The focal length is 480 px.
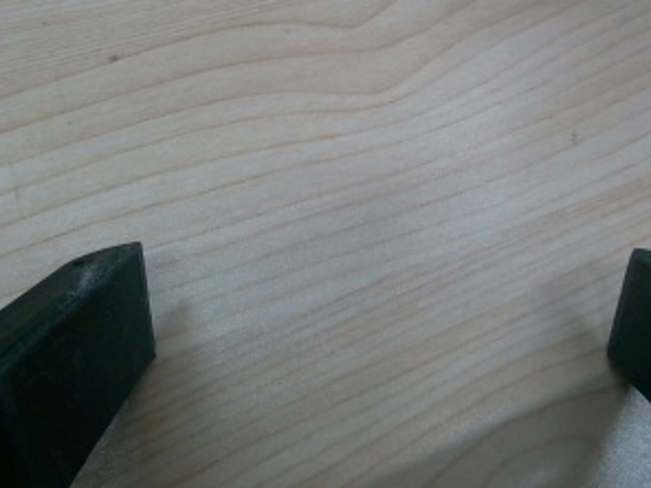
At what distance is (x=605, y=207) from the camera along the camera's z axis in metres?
0.111

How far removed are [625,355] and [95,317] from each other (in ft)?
0.308

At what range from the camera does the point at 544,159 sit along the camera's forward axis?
117 millimetres

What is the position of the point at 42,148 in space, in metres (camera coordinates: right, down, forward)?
(-0.070, -0.024, 0.120)

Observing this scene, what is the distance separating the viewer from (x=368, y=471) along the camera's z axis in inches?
3.47

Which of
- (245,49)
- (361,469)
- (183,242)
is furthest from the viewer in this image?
(245,49)

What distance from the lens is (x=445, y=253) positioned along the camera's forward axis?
0.107m

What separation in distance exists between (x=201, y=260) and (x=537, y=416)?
7.7cm

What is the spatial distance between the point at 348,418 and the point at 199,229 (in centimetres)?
5.3

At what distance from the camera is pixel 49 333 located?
0.062 metres

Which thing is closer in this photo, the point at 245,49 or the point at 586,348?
the point at 586,348

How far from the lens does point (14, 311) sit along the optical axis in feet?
0.215

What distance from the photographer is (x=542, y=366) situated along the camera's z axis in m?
0.096

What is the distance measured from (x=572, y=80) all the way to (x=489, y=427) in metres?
0.095

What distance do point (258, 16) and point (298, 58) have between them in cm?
2.0

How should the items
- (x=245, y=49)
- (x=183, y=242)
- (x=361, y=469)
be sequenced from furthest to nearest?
(x=245, y=49), (x=183, y=242), (x=361, y=469)

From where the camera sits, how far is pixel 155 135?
12.1 cm

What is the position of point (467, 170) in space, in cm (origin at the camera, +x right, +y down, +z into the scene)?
(3.5, -1.8, 11.6)

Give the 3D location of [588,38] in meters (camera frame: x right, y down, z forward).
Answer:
(0.075, -0.059, 0.135)

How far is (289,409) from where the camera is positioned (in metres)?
0.093

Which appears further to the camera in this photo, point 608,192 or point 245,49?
point 245,49

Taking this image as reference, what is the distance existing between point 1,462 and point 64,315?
19 mm
